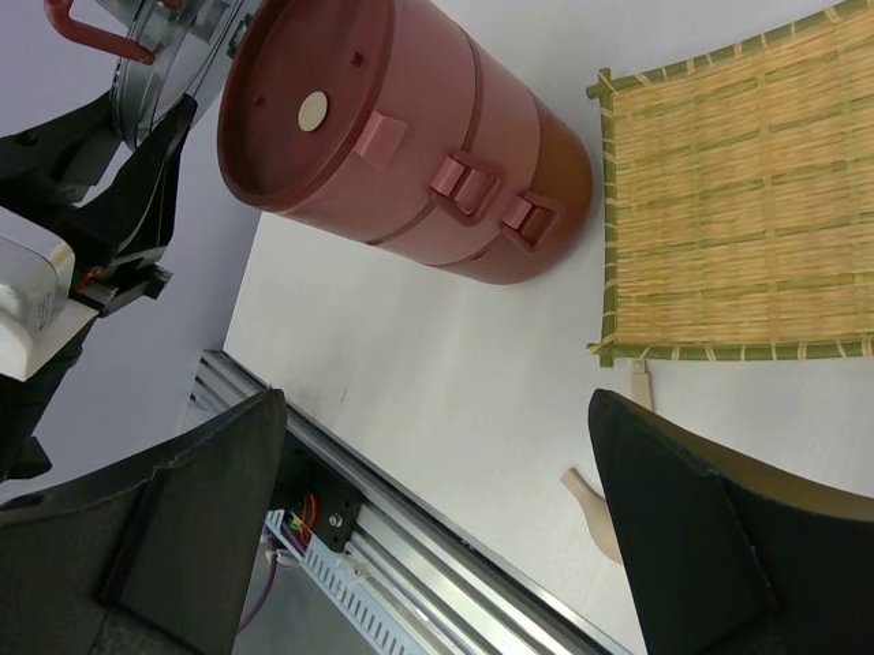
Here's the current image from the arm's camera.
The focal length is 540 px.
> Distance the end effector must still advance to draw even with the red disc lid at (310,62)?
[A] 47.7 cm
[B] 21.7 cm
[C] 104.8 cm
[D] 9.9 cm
B
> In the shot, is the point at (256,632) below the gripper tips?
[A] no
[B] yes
B
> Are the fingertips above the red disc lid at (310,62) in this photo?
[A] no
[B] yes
A
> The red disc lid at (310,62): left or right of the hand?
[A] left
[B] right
A
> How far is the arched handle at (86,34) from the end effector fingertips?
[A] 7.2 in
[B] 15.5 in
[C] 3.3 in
A
